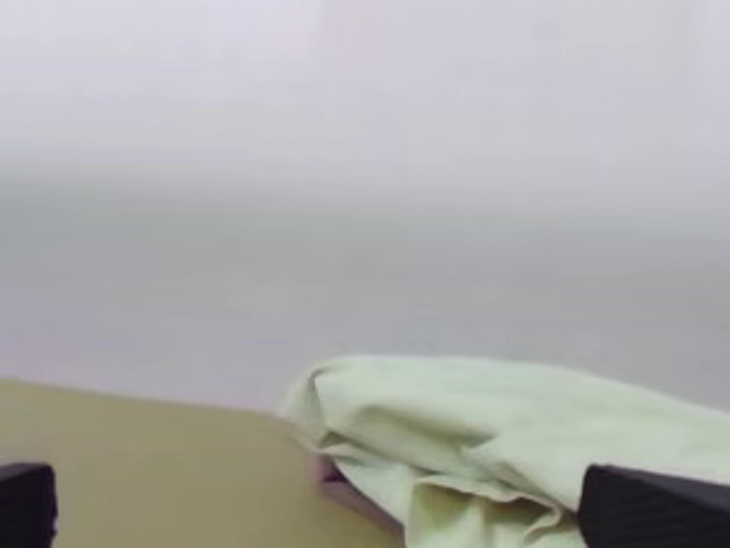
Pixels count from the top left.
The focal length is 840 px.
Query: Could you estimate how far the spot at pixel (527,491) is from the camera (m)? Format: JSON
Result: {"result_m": 0.343}
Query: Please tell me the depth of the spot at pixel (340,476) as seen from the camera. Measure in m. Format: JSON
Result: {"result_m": 0.462}
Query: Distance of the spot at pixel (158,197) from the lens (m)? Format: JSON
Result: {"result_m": 0.636}
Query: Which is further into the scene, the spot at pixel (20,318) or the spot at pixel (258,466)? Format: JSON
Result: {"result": "spot at pixel (20,318)"}
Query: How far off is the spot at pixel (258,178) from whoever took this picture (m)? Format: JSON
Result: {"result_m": 0.632}
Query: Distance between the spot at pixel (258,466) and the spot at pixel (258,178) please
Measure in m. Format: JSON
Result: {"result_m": 0.240}
